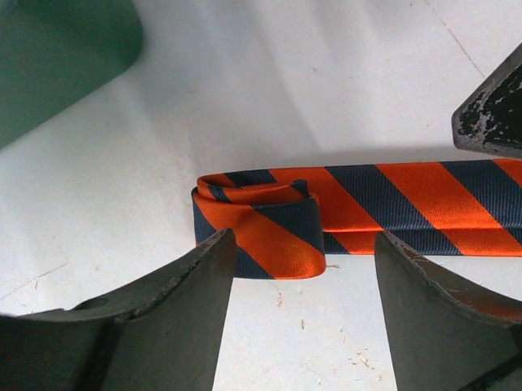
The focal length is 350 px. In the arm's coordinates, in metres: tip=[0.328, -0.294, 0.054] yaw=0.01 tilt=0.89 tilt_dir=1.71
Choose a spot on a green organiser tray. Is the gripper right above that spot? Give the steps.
Green organiser tray: pixel (46, 48)
Where the gripper would land: (305, 235)
Gap right in the image ≈ -0.112 m
Gap up in the image ≈ 0.084 m
Image right, in the arm's axes = (cos(yaw), sin(yaw)) = (cos(0.01), sin(0.01)) = (1.000, 0.010)
Image up, in the arm's axes = (-sin(yaw), cos(yaw)) = (-0.010, 1.000)
Move = gap right * image right + gap up * image up = -0.112 * (1.000, 0.010) + 0.084 * (-0.010, 1.000) = (-0.113, 0.083) m
Target = tip + move = (0.328, -0.294) + (-0.113, 0.083) = (0.215, -0.211) m
Length of the move = sqrt((-0.113)^2 + 0.083^2) = 0.140 m
Lined up (within 0.02 m)? 0.140 >= 0.02, so no
